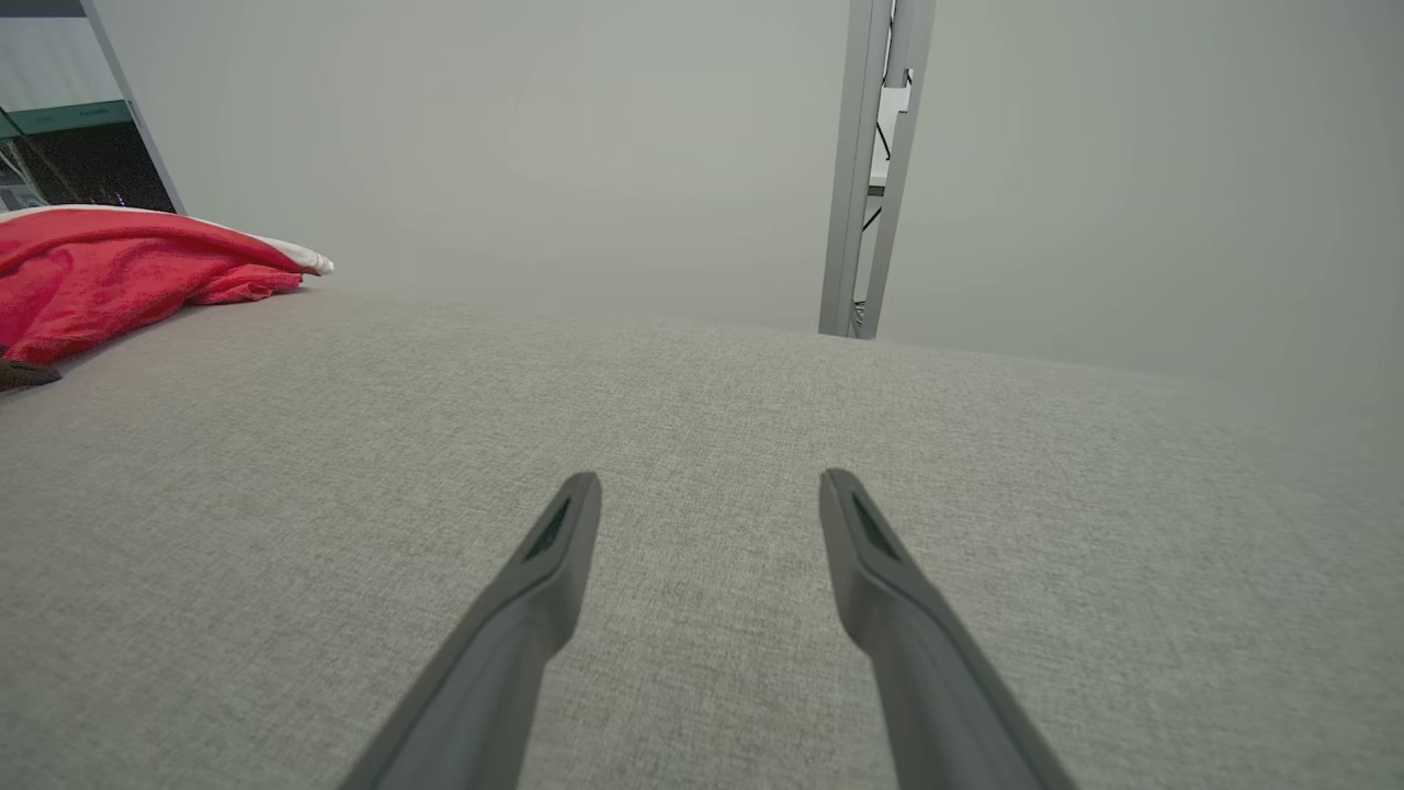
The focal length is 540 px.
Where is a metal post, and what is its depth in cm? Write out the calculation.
Position in the image: (859, 165)
Edges: (835, 163), (907, 170)
Size in the image = √((907 - 835)² + (170 - 163)²) = 72 px
Real size ≈ 6.8 cm
Depth = focal length × real size / size in the image = 540 × 6.8 / 72 = 51.0 cm
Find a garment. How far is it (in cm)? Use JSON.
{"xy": [98, 273], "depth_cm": 32.3}
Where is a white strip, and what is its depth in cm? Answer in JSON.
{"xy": [303, 261], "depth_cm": 46.8}
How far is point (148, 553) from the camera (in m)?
0.162
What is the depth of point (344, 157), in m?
0.661
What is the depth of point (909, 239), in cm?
53.7
